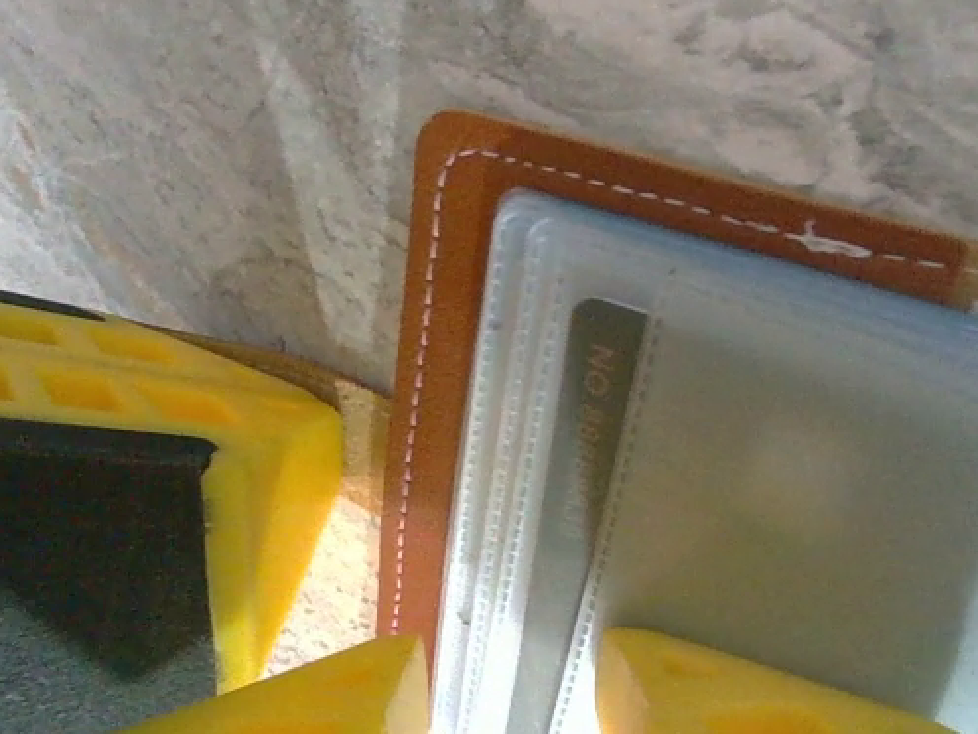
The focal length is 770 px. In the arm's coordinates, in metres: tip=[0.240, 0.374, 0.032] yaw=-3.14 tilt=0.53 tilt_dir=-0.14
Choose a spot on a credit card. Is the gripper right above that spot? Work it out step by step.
Credit card: at (572, 494)
Spot straight below the gripper: (552, 626)
Offset right in the image ≈ 0.003 m
Offset up in the image ≈ 0.020 m
Image right, in the arm's axes = (cos(yaw), sin(yaw)) = (cos(-3.14), sin(-3.14)) = (-1.000, -0.002)
Image up, in the arm's axes = (-sin(yaw), cos(yaw)) = (0.002, -1.000)
Move = offset right × image right + offset up × image up = 0.003 × (-1.000, -0.002) + 0.020 × (0.002, -1.000) = (-0.003, -0.020) m
New position = tip + move = (0.240, 0.374) + (-0.003, -0.020) = (0.237, 0.354) m
Length of the move = √((-0.003)² + (-0.020)²) = 0.02022 m
Lined up (within 0.02 m)? 0.02022 ≥ 0.02, so no
